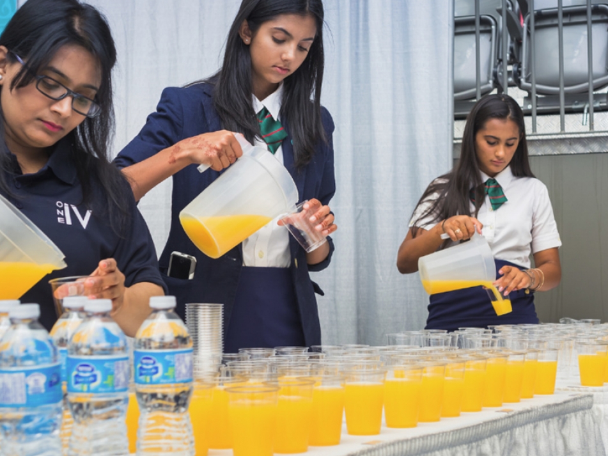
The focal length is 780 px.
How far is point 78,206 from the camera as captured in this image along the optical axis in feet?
5.25

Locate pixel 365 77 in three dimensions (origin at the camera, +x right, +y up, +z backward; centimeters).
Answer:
(30, 74, -383)

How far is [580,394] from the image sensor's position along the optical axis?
178 centimetres

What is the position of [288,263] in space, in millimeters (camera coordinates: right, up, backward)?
(-41, -95, -2102)

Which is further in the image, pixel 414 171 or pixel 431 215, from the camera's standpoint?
pixel 414 171

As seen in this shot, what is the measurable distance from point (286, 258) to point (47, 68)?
858 mm

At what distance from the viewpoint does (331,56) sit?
3.85m

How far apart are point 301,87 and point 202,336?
867 mm

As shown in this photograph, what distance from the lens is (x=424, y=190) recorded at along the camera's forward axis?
3756mm

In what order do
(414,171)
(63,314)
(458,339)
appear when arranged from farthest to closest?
1. (414,171)
2. (458,339)
3. (63,314)

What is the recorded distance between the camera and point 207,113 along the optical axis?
211cm

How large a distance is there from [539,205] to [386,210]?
1.02m

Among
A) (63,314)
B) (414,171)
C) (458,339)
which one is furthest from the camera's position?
(414,171)

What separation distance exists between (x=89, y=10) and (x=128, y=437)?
83 centimetres

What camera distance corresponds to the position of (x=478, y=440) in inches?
56.9

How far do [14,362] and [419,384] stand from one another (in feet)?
2.44

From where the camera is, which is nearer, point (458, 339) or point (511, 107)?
point (458, 339)

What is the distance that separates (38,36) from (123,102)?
284cm

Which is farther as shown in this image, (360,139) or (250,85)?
(360,139)

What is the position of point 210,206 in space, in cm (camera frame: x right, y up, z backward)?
(-21, 5, -174)

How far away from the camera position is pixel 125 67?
4.24m

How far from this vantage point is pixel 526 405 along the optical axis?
5.29 ft

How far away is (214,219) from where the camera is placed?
5.68ft
